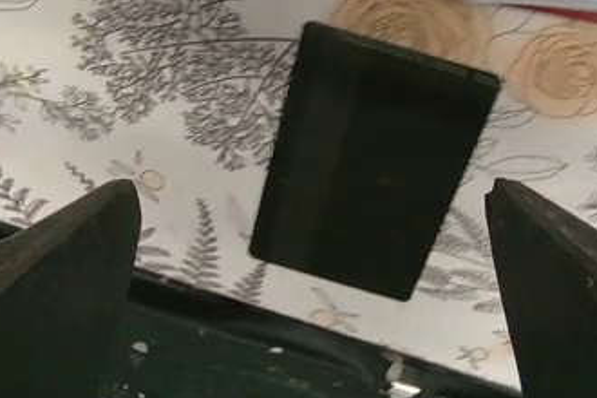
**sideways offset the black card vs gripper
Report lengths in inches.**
right 0.7 inches

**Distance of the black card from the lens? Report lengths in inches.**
about 7.7 inches

